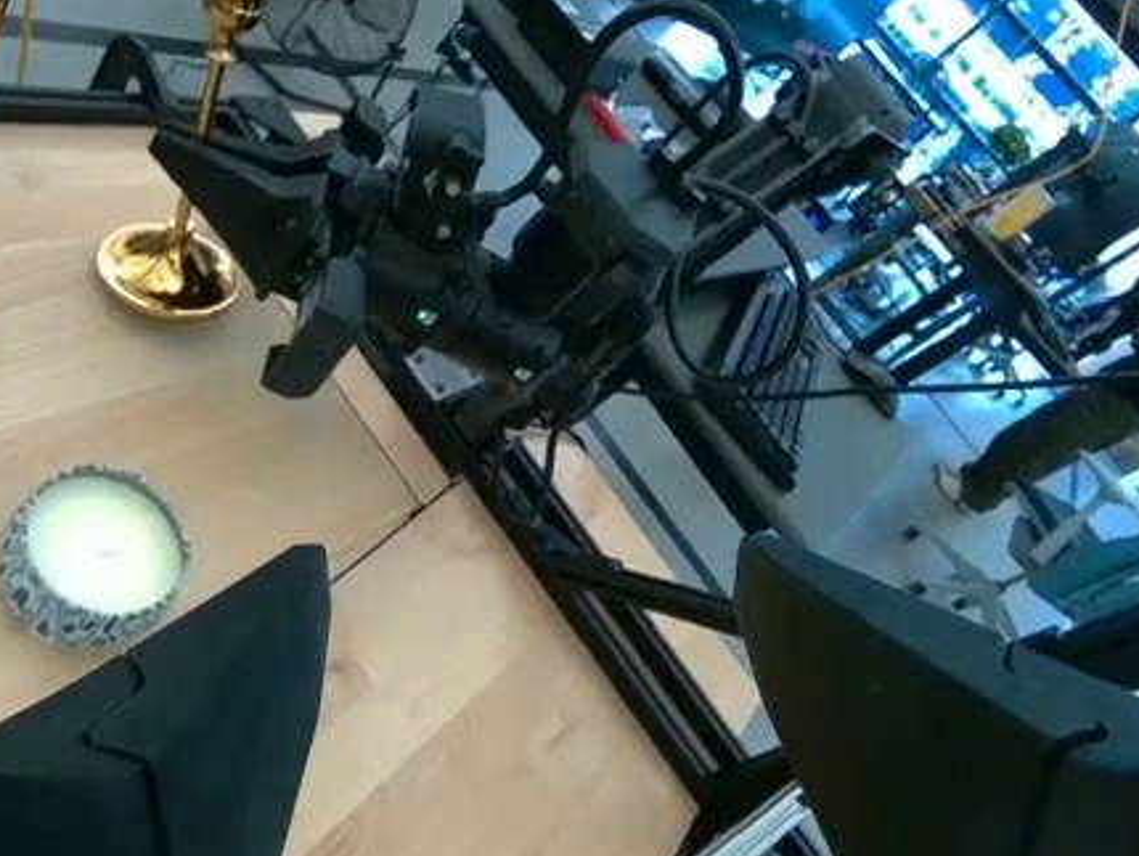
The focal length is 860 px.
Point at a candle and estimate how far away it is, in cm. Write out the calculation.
Location: (91, 547)
Edges: (26, 625), (155, 496)
Apparent size = sqrt((155 - 26)^2 + (625 - 496)^2) = 182 px
Physical size ≈ 6.3 cm
Depth = focal length * physical size / apparent size = 860 * 6.3 / 182 = 29.8 cm
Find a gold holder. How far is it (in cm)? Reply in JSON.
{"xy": [162, 266], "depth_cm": 41.6}
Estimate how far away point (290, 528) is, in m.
0.395
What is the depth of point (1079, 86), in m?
3.521
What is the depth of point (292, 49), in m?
2.711
